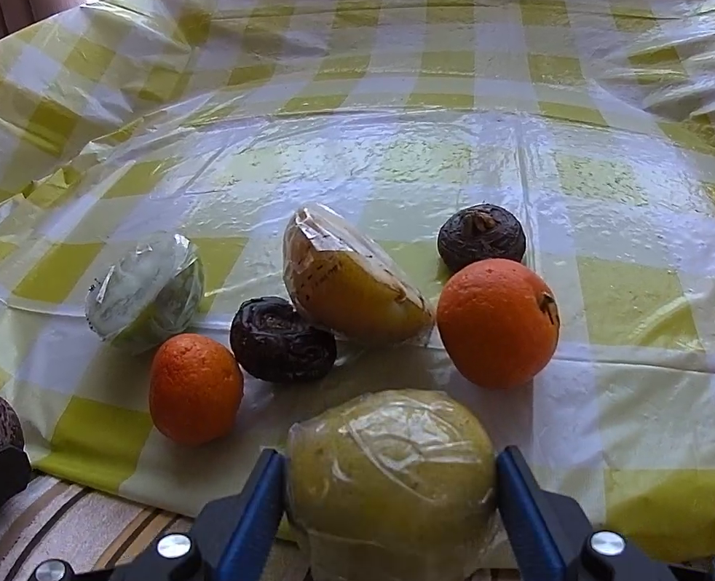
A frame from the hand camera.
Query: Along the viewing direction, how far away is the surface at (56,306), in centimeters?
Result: ~23.0 centimeters
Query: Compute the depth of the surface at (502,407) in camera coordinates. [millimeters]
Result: ~148 millimeters
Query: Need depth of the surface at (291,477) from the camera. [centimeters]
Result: ~10.3 centimeters
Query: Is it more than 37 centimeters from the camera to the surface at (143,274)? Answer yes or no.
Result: No
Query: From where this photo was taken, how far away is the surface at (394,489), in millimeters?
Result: ~91 millimeters
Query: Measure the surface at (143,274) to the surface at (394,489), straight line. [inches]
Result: ~5.6 inches
